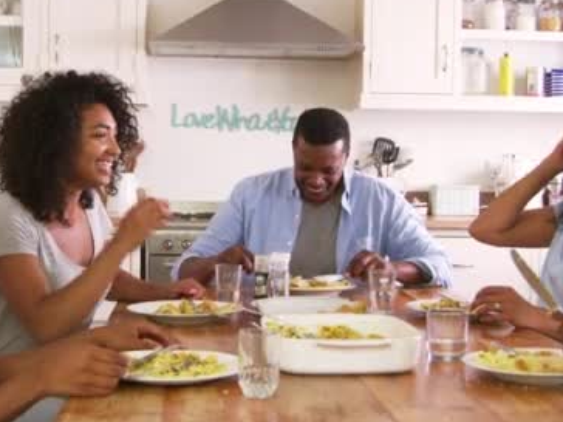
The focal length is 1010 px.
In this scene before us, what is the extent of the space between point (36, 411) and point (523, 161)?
3.20 metres

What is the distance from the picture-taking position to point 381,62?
177 inches

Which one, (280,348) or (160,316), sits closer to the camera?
(280,348)

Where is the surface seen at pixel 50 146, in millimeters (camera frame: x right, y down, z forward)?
(-508, -143, 2257)

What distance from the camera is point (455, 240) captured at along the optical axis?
435cm

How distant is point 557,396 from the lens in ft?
4.81

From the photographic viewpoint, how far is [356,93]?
4729 mm

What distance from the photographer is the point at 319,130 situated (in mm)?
3019

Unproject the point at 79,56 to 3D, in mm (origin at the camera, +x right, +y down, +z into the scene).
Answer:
(-873, -670, 4429)

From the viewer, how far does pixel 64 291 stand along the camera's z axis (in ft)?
6.47

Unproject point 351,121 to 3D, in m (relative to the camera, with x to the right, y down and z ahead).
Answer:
(0.34, -0.43, 4.81)

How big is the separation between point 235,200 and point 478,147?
6.63ft

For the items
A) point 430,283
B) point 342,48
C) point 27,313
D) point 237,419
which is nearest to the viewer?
point 237,419

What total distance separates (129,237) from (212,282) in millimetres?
741

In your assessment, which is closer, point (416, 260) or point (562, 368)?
point (562, 368)

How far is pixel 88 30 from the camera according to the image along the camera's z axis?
4.44 meters

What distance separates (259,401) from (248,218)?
1.75m

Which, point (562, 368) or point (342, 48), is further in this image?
point (342, 48)

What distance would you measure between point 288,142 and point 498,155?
3.38 ft

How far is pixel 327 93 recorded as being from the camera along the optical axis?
4788 mm

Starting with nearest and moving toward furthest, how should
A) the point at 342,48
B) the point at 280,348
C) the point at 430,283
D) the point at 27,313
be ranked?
1. the point at 280,348
2. the point at 27,313
3. the point at 430,283
4. the point at 342,48

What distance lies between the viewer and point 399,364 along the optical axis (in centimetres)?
161

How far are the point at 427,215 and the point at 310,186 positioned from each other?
1.68 m
